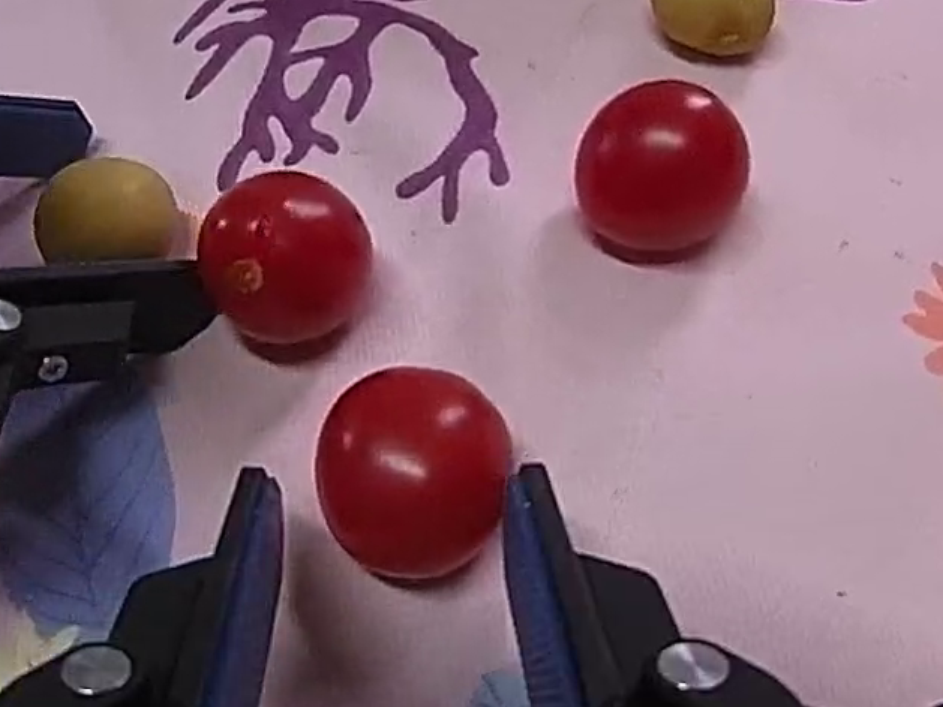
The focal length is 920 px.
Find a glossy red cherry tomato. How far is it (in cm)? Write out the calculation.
Position in the image: (411, 471)
Opposite edges: (386, 581), (434, 369)
Size in the image = sqrt((434 - 386)**2 + (581 - 369)**2) = 217 px
Physical size ~ 3.1 cm
Distance = focal length * physical size / size in the image = 920 * 3.1 / 217 = 13.1 cm
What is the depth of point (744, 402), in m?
0.144
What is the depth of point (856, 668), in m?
0.113
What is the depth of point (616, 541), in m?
0.132
